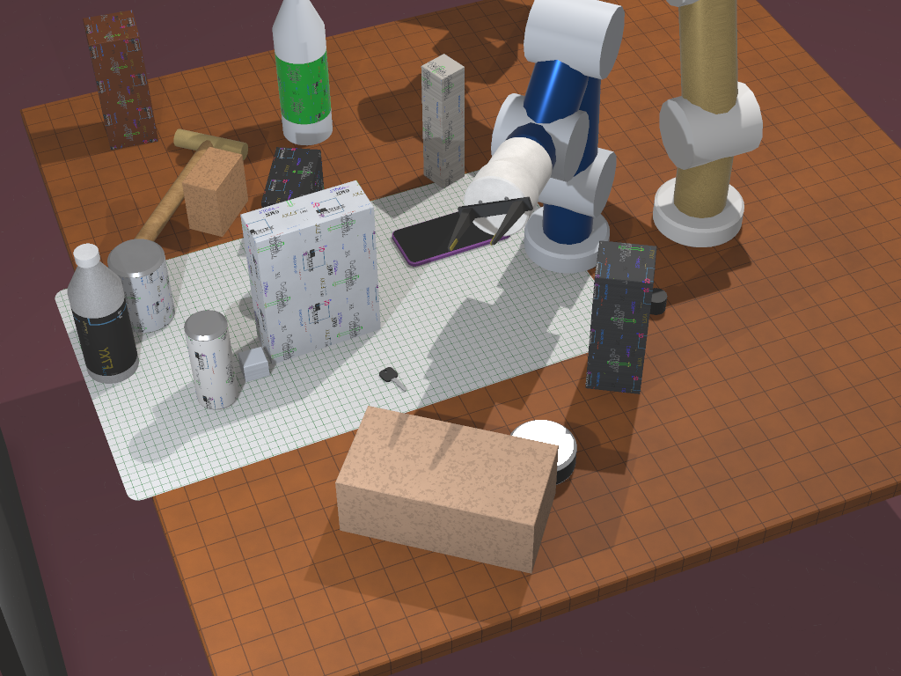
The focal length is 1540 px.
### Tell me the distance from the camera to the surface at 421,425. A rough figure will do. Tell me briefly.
1.8 m or so.

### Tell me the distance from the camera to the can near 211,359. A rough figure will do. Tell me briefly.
1.9 m or so.

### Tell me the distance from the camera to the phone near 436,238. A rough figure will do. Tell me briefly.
2.2 m or so.

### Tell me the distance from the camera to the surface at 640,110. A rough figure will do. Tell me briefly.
2.4 m or so.

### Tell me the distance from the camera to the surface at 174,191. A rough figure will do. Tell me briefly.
2.2 m or so.

